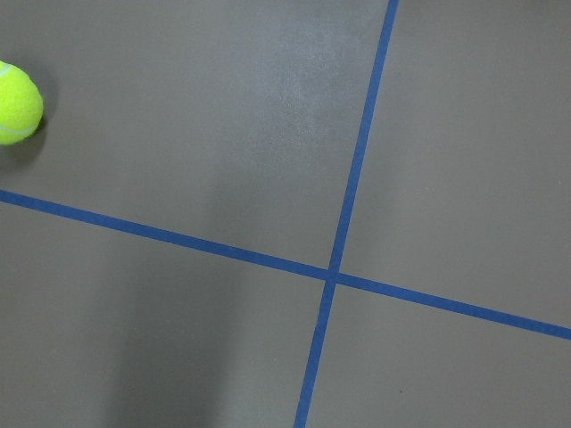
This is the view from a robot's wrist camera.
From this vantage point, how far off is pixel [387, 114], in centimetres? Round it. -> About 41 centimetres.
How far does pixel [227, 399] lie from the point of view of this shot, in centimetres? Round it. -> About 35 centimetres.
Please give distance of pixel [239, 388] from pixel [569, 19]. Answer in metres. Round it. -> About 0.51 metres.
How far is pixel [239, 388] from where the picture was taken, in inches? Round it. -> About 14 inches.
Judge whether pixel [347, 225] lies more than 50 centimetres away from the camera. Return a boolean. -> False
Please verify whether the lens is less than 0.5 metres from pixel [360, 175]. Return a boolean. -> True
